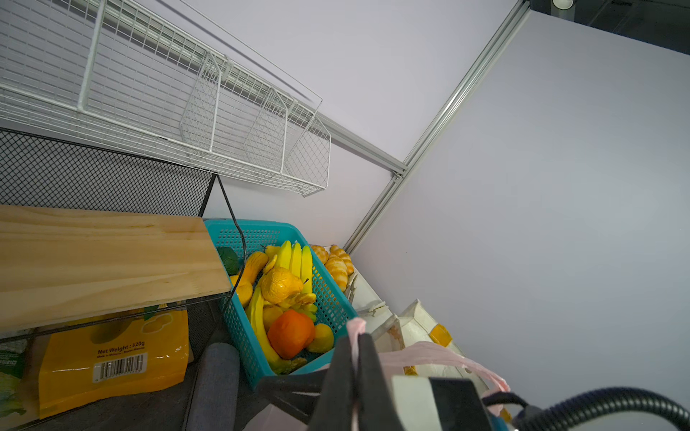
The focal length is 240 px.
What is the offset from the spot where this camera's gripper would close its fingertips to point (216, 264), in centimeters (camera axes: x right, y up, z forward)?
(-19.9, -2.3, 26.9)

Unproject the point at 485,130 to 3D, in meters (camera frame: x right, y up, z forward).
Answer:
(0.418, 0.234, 0.741)

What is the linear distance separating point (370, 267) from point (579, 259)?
0.596 metres

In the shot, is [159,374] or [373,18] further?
[373,18]

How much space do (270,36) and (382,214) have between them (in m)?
0.649

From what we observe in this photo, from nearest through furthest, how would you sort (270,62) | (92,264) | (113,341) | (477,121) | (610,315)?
1. (92,264)
2. (113,341)
3. (270,62)
4. (610,315)
5. (477,121)

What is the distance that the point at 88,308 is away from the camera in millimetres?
237

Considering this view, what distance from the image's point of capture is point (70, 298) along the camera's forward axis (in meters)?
0.235

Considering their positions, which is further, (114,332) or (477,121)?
(477,121)

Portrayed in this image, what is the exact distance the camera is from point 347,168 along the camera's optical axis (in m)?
0.732

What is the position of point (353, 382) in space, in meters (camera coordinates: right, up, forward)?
(0.001, -0.046, 0.070)

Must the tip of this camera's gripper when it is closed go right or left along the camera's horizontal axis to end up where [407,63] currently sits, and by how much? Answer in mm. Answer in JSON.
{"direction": "right", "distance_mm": 149}

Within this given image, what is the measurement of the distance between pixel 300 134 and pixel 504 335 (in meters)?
0.717

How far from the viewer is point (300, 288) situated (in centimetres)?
53.2

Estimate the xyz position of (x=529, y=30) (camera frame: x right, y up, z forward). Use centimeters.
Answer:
(52.2, 49.0, 69.8)

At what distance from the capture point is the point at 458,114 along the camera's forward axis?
0.799m

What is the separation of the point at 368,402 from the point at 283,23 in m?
0.506

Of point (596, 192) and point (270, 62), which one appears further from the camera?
point (596, 192)

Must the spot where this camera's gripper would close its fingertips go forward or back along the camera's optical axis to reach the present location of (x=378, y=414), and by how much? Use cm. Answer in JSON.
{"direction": "back", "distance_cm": 3.9}

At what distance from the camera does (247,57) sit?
16.19 inches

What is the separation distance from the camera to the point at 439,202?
0.803 metres

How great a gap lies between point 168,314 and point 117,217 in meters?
0.142

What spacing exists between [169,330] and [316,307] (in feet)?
1.050

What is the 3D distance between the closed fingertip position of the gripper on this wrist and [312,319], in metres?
0.512

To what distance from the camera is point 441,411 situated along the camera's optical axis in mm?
115

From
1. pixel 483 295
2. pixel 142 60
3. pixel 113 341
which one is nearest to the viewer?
pixel 113 341

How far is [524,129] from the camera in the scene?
26.69 inches
